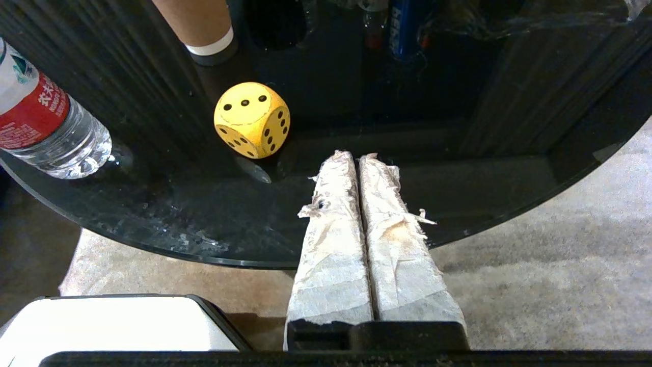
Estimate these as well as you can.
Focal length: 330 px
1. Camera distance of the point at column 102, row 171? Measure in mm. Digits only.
312
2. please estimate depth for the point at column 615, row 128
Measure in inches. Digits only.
11.3
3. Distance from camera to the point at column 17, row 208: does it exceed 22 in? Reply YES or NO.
YES
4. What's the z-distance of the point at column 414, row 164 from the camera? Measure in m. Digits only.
0.289
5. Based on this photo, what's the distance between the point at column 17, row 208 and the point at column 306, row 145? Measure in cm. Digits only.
90.3
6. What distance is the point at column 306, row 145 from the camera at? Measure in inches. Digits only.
12.1
